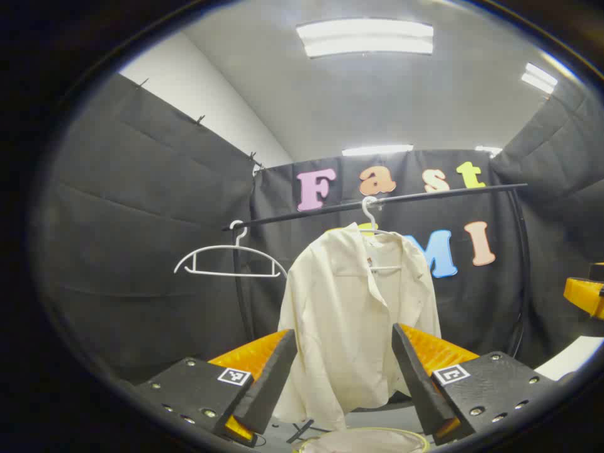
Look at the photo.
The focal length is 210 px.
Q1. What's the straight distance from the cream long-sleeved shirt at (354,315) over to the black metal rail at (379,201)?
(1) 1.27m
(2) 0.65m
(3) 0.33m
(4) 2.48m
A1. (3)

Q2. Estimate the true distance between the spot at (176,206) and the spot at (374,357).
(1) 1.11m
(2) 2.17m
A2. (1)

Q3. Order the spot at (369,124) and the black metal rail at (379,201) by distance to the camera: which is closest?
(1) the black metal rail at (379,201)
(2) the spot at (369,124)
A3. (1)

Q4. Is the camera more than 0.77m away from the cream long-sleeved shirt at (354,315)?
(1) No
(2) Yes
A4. (1)

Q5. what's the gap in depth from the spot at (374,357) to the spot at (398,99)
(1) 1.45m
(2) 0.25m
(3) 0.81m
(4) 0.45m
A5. (1)

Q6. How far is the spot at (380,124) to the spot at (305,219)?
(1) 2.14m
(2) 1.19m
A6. (1)

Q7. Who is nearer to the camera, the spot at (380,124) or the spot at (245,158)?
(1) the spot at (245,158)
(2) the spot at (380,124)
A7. (1)

